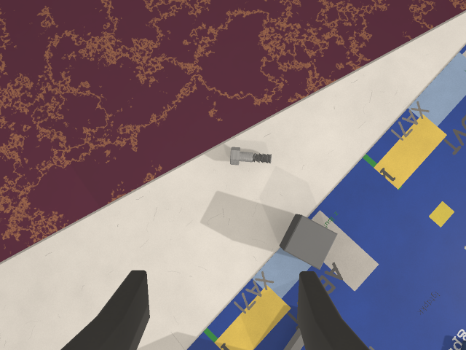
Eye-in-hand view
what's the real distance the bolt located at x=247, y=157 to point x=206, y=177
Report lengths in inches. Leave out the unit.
1.5

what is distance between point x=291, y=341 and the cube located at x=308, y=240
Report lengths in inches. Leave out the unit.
3.2

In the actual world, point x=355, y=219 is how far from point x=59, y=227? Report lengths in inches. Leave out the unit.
45.7

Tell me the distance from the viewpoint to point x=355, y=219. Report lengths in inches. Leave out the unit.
10.1

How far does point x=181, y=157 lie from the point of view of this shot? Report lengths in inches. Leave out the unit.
46.0

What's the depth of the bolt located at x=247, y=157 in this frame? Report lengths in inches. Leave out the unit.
10.0

